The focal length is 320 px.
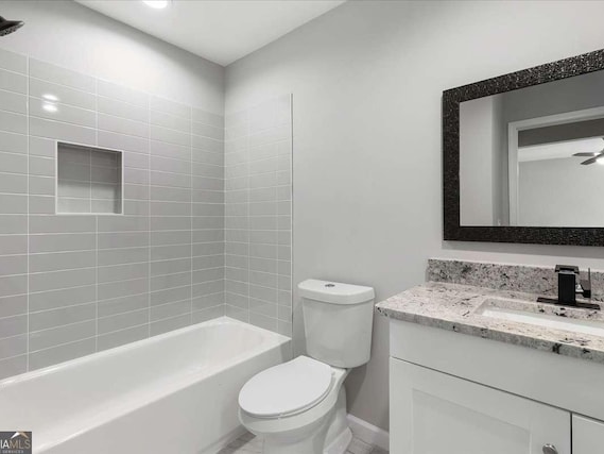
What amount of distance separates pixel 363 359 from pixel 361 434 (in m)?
0.48

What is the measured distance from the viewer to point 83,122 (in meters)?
1.87

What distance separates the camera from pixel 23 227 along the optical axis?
1.67 m

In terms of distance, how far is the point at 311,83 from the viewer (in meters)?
2.03

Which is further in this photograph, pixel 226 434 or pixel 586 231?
pixel 226 434

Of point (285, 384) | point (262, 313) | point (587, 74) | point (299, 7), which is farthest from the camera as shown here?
point (262, 313)

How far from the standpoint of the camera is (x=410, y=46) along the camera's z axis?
5.30 ft

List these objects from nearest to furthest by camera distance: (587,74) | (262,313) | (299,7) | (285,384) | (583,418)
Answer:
(583,418), (587,74), (285,384), (299,7), (262,313)

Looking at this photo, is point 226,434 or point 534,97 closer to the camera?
point 534,97

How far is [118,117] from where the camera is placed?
79.6 inches

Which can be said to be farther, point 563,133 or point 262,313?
point 262,313

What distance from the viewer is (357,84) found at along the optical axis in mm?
1815

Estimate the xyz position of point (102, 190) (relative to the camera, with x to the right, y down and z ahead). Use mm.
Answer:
(-1309, -236, 2091)

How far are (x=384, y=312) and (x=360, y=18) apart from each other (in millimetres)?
1628

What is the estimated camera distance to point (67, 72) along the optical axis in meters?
1.81

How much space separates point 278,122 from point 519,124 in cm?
143

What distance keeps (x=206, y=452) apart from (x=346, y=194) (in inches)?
62.7

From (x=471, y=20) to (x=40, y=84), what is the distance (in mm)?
2195

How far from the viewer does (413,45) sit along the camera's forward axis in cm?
160

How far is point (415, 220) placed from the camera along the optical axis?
63.3 inches

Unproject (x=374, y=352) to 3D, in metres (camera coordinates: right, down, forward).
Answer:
(0.40, 0.70, 1.77)

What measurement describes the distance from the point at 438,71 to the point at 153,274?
6.93 ft

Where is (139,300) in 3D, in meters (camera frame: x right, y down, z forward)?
(-1.09, 0.49, 2.13)
